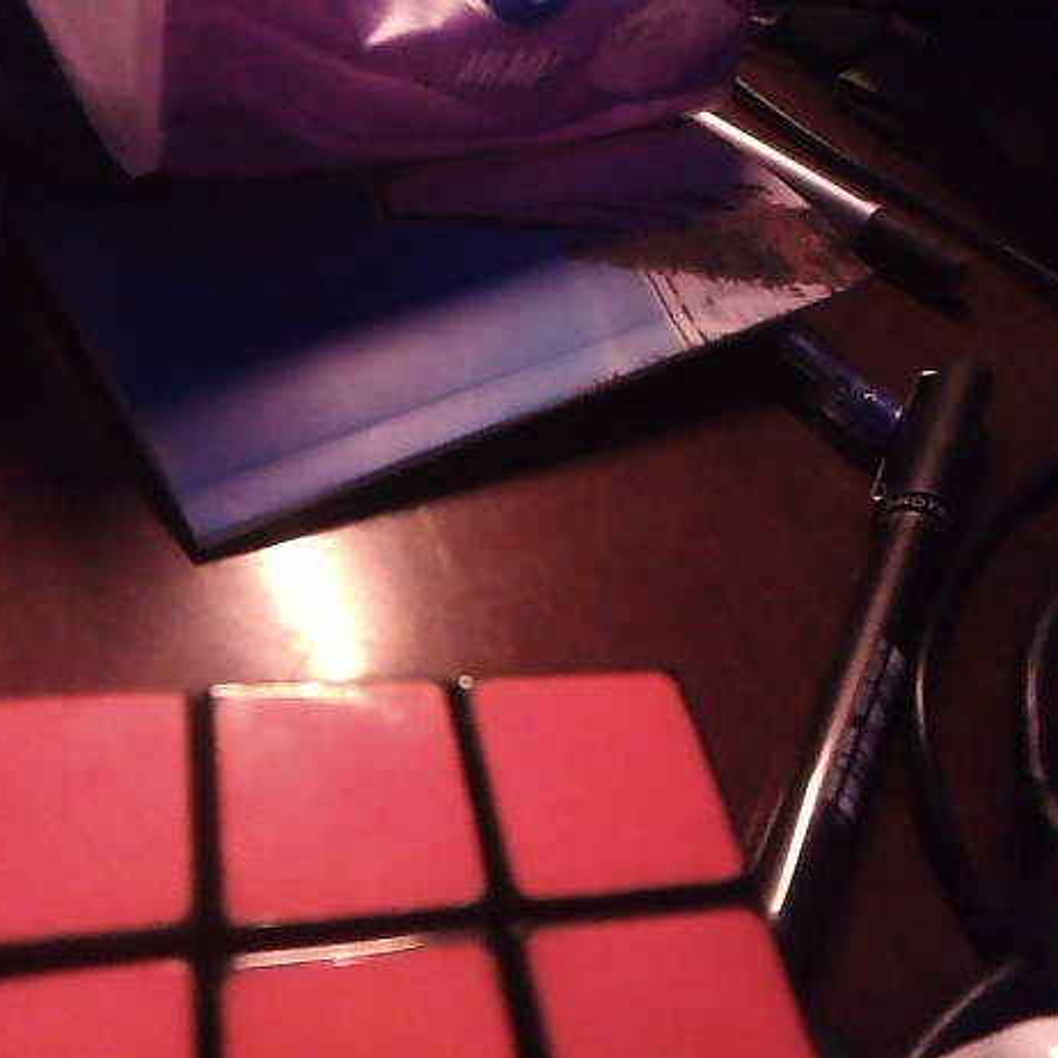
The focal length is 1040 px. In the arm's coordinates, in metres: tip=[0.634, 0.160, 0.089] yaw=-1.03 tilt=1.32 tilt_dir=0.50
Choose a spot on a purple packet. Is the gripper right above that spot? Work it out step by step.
Purple packet: pixel (415, 79)
Going straight down, the gripper lands at: (307, 951)
Gap right in the image: about 0.004 m
Gap up in the image: about 0.146 m
Image right, in the arm's axes = (cos(yaw), sin(yaw)) = (cos(-1.03), sin(-1.03)) = (0.515, -0.857)
Image up, in the arm's axes = (-sin(yaw), cos(yaw)) = (0.857, 0.515)
Move = gap right * image right + gap up * image up = 0.004 * (0.515, -0.857) + 0.146 * (0.857, 0.515) = (0.127, 0.072) m
New position = tip + move = (0.634, 0.160) + (0.127, 0.072) = (0.761, 0.232) m
Length of the move = sqrt(0.127^2 + 0.072^2) = 0.146 m
Lined up (within 0.02 m)? 0.146 >= 0.02, so no
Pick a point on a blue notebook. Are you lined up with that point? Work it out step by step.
Blue notebook: pixel (392, 344)
Going straight down, the gripper lands at: (307, 951)
Gap right in the image: about 0.006 m
Gap up in the image: about 0.117 m
Image right, in the arm's axes = (cos(yaw), sin(yaw)) = (cos(-1.03), sin(-1.03)) = (0.515, -0.857)
Image up, in the arm's axes = (-sin(yaw), cos(yaw)) = (0.857, 0.515)
Move = gap right * image right + gap up * image up = 0.006 * (0.515, -0.857) + 0.117 * (0.857, 0.515) = (0.103, 0.055) m
New position = tip + move = (0.634, 0.160) + (0.103, 0.055) = (0.737, 0.215) m
Length of the move = sqrt(0.103^2 + 0.055^2) = 0.117 m
Lined up (within 0.02 m)? 0.117 >= 0.02, so no
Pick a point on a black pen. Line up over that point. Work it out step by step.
Black pen: pixel (873, 665)
Going straight down, the gripper lands at: (307, 951)
Gap right in the image: about 0.085 m
Gap up in the image: about 0.061 m
Image right, in the arm's axes = (cos(yaw), sin(yaw)) = (cos(-1.03), sin(-1.03)) = (0.515, -0.857)
Image up, in the arm's axes = (-sin(yaw), cos(yaw)) = (0.857, 0.515)
Move = gap right * image right + gap up * image up = 0.085 * (0.515, -0.857) + 0.061 * (0.857, 0.515) = (0.096, -0.041) m
New position = tip + move = (0.634, 0.160) + (0.096, -0.041) = (0.730, 0.119) m
Length of the move = sqrt(0.096^2 + (-0.041)^2) = 0.104 m
Lined up before the move (within 0.02 m)? 0.104 >= 0.02, so no
